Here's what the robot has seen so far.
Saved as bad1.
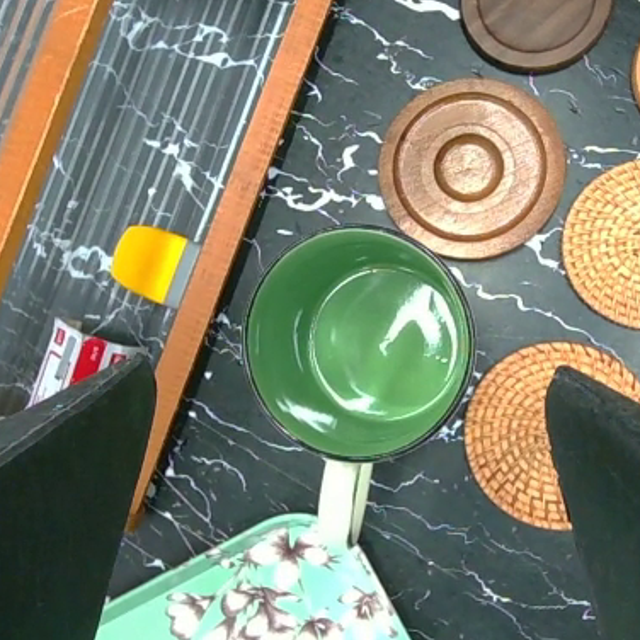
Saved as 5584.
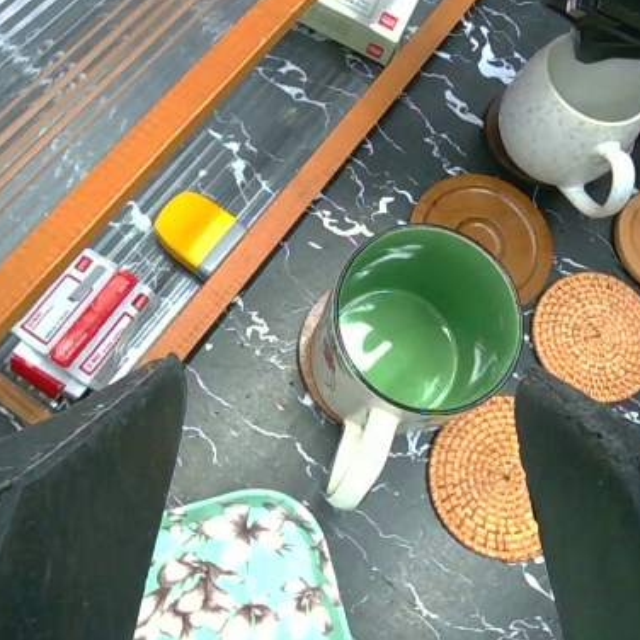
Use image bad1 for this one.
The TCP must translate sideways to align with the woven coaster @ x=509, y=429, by 3.6 in to the right.
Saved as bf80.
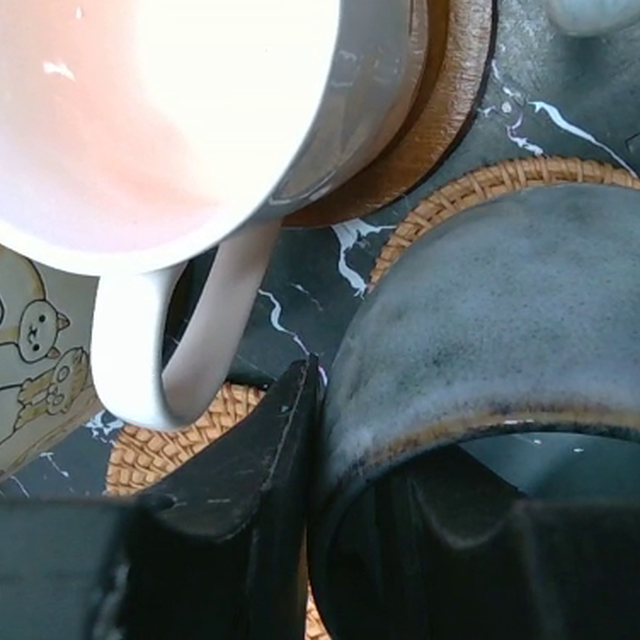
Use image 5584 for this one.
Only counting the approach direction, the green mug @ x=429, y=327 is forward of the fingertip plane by 7.4 in.
